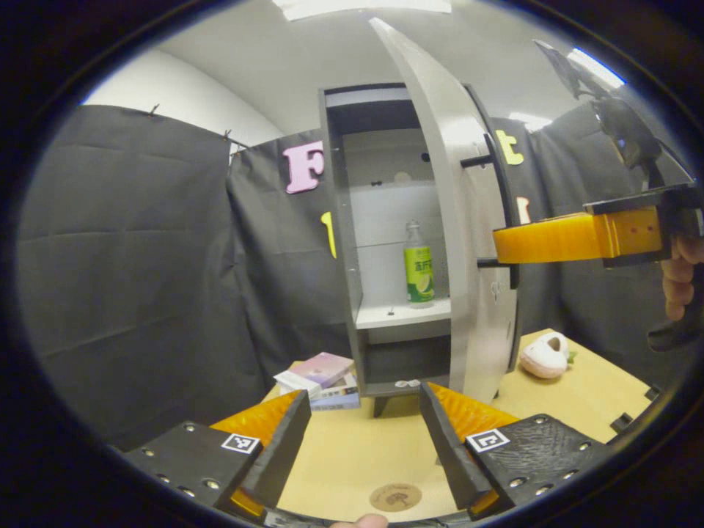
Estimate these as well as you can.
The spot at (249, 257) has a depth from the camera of 46 inches.
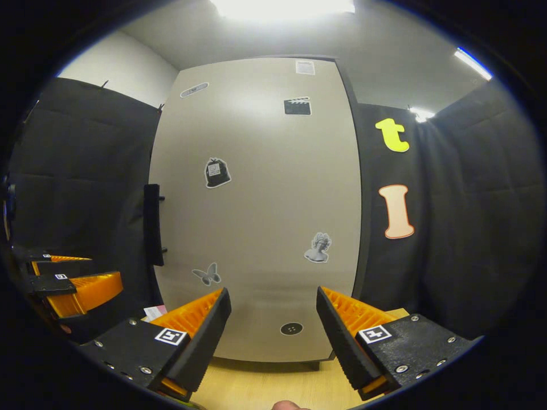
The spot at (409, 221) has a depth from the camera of 28 inches.
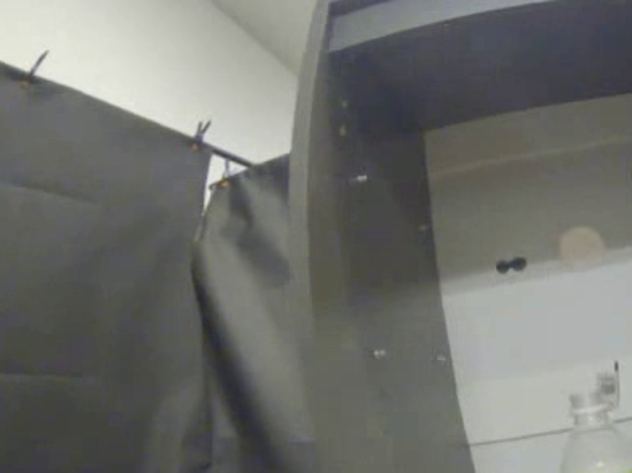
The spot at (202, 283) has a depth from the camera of 50 inches.
